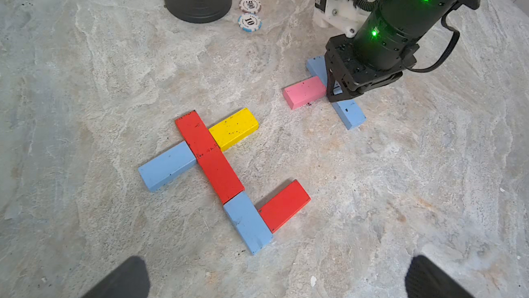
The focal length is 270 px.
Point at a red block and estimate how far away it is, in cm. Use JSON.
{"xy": [290, 199], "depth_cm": 32.4}
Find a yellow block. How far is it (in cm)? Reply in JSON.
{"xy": [239, 124], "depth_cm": 36.1}
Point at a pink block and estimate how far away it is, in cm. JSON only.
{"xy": [309, 90], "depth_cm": 40.4}
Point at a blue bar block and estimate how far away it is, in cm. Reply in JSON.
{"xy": [177, 160], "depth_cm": 32.3}
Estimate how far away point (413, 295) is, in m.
0.09
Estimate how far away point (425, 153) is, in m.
0.40
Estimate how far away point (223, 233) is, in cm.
30.7
